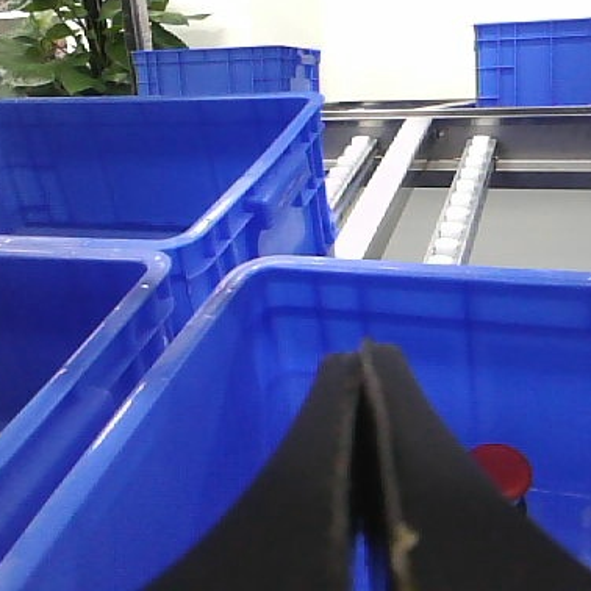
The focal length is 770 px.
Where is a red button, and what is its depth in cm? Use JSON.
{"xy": [510, 469], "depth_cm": 42.0}
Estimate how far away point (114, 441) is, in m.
0.351
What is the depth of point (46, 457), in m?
0.373
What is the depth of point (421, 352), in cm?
47.3
